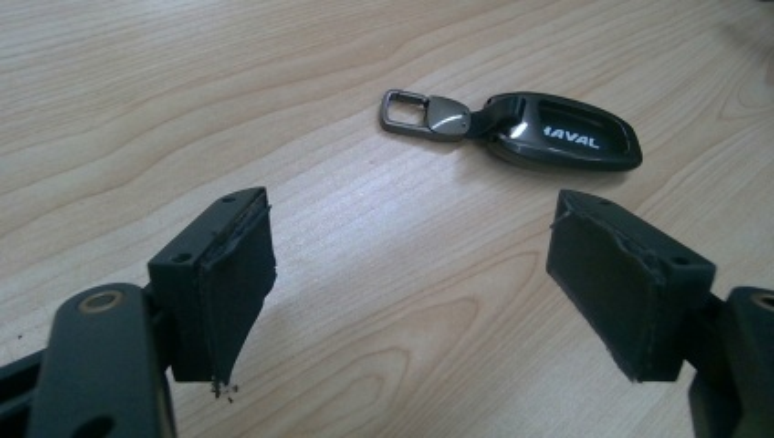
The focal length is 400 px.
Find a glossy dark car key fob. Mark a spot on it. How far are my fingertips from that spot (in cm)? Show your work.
Where the fingertips would meet: at (404, 202), depth ~ 10.8 cm
Glossy dark car key fob: at (544, 128), depth ~ 18.7 cm
Forward = object depth - fingertip depth = 18.7 - 10.8 = 7.9 cm
Right of the fingertips ~ 7.0 cm
Down from the fingertips ~ -3.8 cm
Straight-line distance = sqrt(forward**2 + right**2 + down**2) = sqrt(7.9**2 + 7.0**2 + (-3.8)**2) = 11.2 cm
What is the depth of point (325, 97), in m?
0.185
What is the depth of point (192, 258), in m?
0.072
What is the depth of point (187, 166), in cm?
15.6
